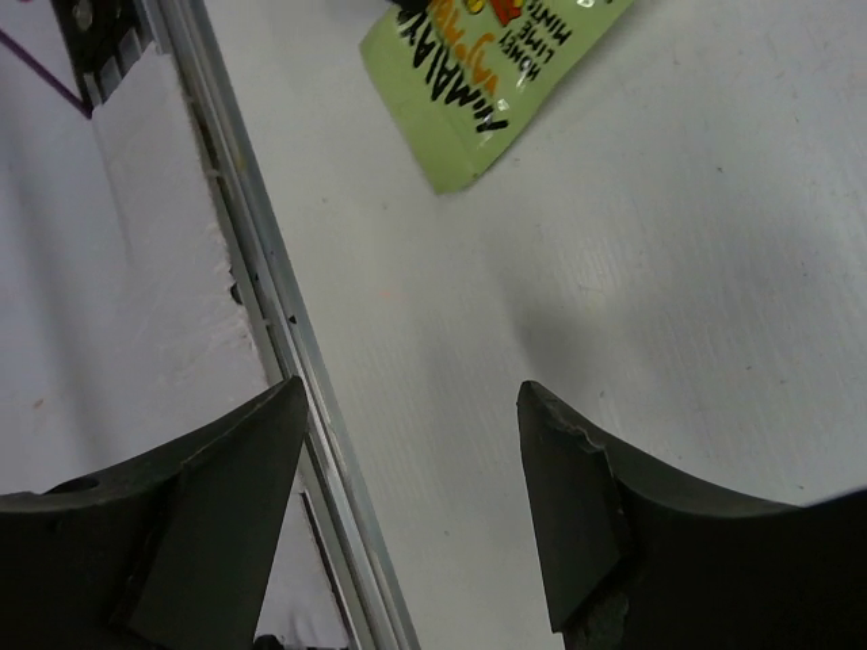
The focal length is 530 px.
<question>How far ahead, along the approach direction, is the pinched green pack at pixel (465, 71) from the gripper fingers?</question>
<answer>Roughly 12.7 centimetres.</answer>
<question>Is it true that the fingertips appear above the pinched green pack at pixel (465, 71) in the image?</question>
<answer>No.</answer>
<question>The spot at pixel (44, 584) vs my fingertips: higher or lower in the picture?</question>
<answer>Lower.</answer>
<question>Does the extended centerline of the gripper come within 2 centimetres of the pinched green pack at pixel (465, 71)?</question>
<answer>no</answer>
